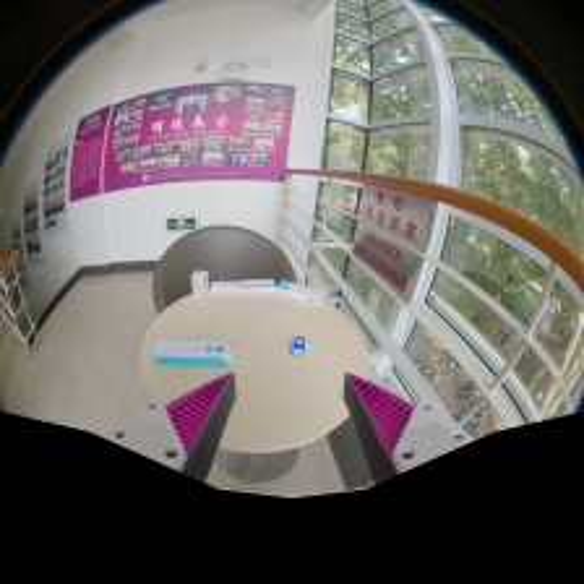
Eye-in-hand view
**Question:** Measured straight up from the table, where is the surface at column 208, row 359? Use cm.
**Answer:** approx. 2.5 cm

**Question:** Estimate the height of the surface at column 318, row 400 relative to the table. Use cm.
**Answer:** approx. 0.0 cm

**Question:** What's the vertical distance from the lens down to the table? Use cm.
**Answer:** approx. 39.2 cm

